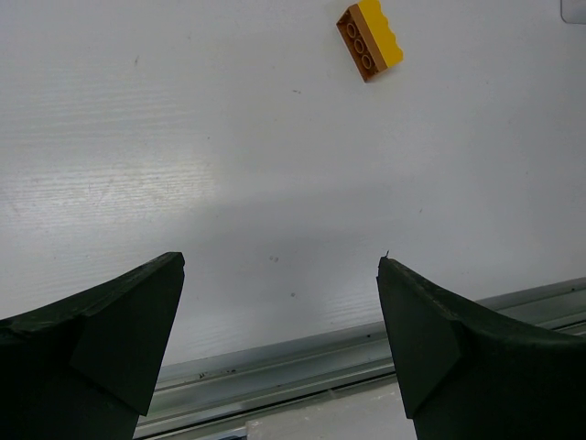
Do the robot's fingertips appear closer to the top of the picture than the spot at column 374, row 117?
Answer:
No
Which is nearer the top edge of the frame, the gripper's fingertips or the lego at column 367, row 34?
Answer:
The lego at column 367, row 34
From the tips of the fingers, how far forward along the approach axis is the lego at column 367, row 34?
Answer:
~10 inches
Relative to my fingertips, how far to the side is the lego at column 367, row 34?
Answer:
Right: 3 inches
